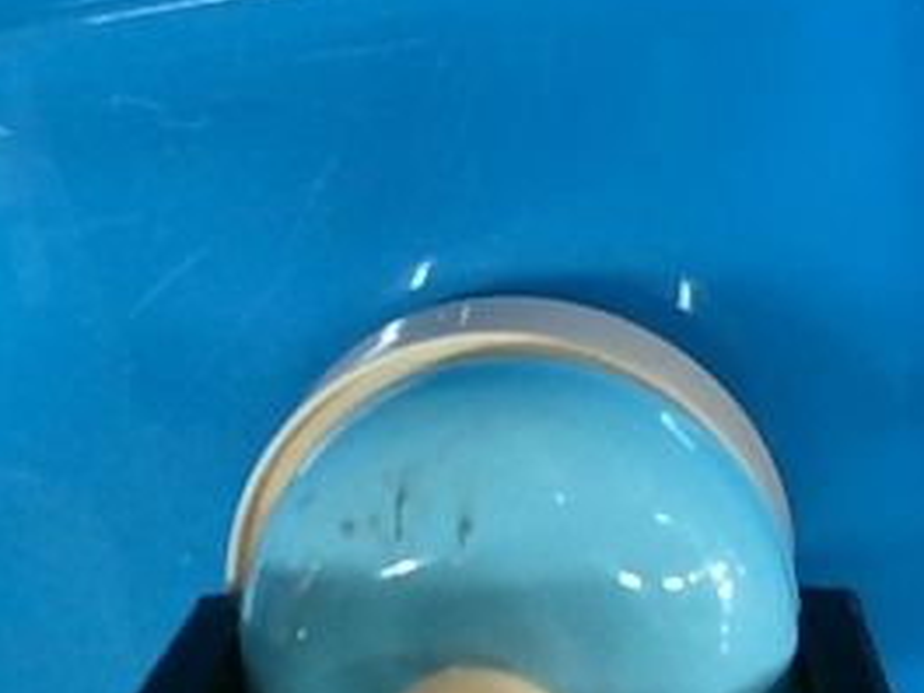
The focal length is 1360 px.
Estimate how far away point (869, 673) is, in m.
0.134
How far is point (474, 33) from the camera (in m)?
0.155
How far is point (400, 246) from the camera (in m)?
0.162
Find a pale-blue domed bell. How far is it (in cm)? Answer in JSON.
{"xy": [509, 656], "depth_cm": 11.8}
